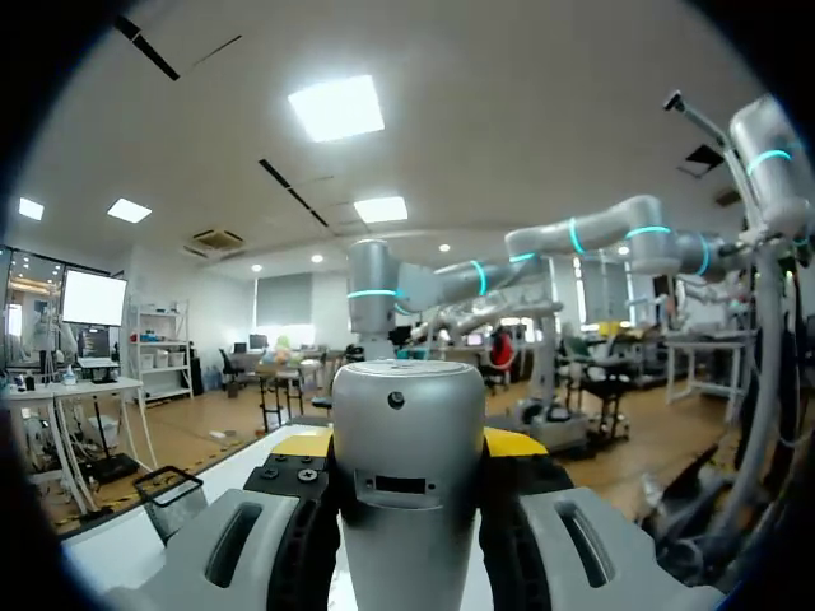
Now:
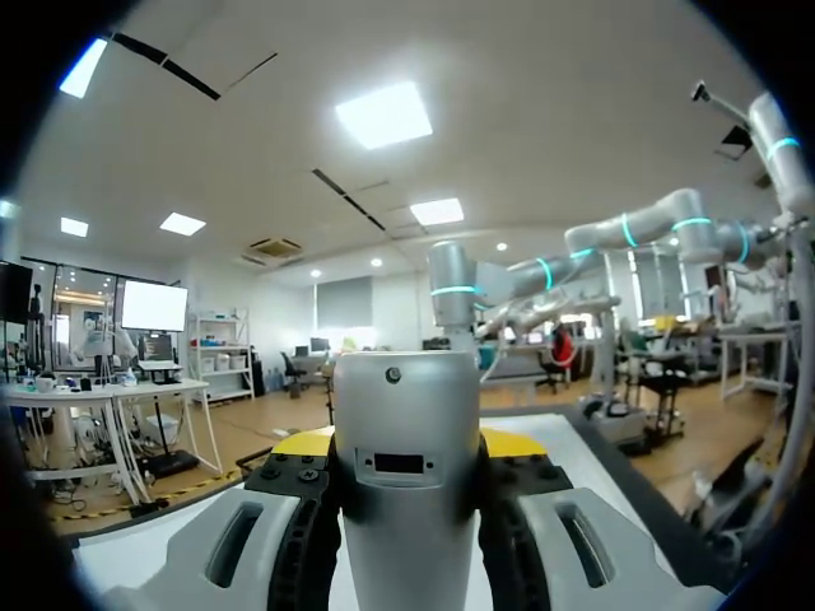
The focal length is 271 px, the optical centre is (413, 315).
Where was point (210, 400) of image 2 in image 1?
[149, 399]
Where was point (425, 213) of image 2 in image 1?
[369, 210]
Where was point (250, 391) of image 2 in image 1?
[188, 390]
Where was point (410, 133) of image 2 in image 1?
[361, 127]
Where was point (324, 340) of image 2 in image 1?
[262, 337]
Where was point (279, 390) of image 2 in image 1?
[217, 388]
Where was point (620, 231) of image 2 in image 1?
[567, 236]
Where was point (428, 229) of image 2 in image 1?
[371, 227]
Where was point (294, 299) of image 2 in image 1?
[235, 294]
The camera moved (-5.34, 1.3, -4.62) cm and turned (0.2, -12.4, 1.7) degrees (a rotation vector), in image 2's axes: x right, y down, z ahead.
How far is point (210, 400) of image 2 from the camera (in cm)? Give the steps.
In image 1: (149, 399)
Lens distortion: too large to triangulate
Depth by eye ≈ 325.4 cm
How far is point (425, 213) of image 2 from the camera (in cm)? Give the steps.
In image 1: (369, 210)
Lens distortion: small
Without the rotation = (369, 210) rotated by (-0.2, 12.4, -1.7) degrees = (425, 213)
Shift in x = 425 - 425 = 0 px, too small to triangulate
Depth by eye ≈ 335.6 cm
